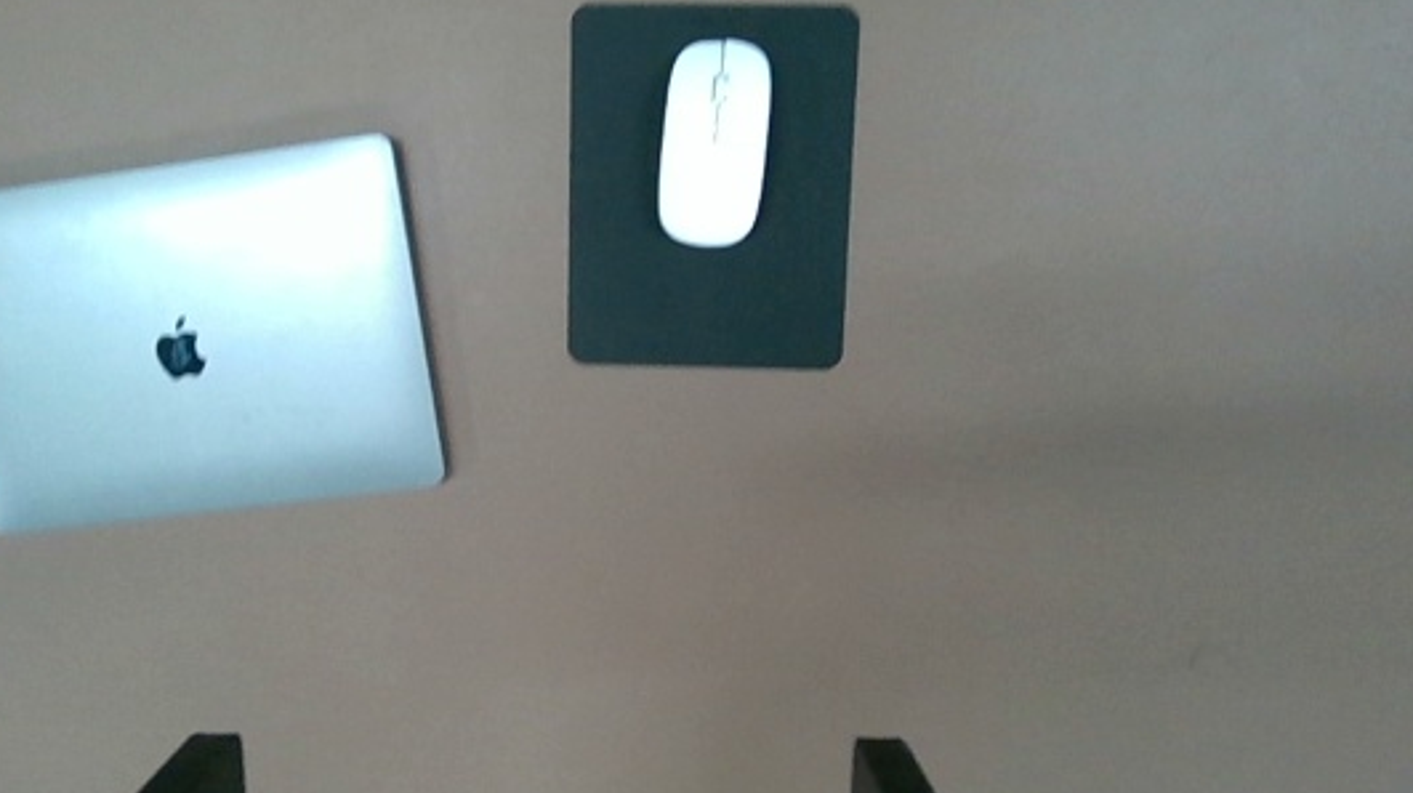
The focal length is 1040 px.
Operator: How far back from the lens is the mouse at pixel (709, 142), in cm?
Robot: The depth is 58.0 centimetres.
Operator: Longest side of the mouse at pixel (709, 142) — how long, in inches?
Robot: I make the mouse at pixel (709, 142) about 4.6 inches.
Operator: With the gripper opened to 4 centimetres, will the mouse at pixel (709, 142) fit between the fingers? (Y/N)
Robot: N
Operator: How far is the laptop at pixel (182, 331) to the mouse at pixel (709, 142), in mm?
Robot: My estimate is 335 millimetres.
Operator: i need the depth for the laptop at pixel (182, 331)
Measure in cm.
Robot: It's roughly 62.6 centimetres from the lens.
